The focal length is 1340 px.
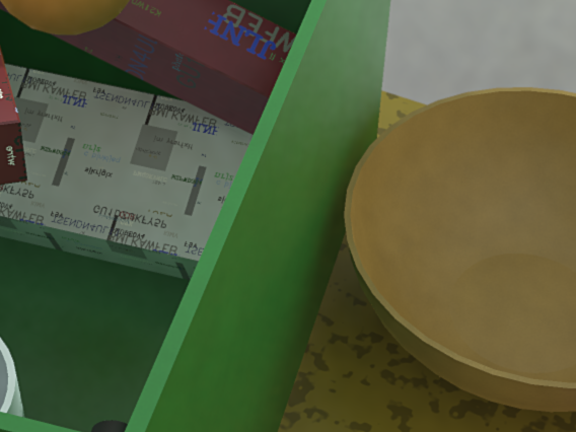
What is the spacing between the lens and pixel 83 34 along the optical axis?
67.3 centimetres

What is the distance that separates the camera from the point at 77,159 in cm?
70.0

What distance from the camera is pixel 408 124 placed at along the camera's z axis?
0.701 m

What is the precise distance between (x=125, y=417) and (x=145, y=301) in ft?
0.239

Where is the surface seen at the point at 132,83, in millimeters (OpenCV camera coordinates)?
(-93, -79, 806)

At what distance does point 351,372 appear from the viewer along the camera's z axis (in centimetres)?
67.6

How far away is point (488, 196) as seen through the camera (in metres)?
0.736

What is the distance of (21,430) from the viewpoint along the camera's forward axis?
38.6 cm

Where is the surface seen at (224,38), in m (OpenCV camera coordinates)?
(-0.031, -0.088, 0.668)

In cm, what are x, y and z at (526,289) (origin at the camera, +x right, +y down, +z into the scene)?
(12.6, 3.9, 71.1)

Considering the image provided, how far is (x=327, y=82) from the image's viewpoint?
571 mm

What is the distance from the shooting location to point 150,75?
68.1 cm

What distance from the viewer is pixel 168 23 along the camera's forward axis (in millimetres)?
662
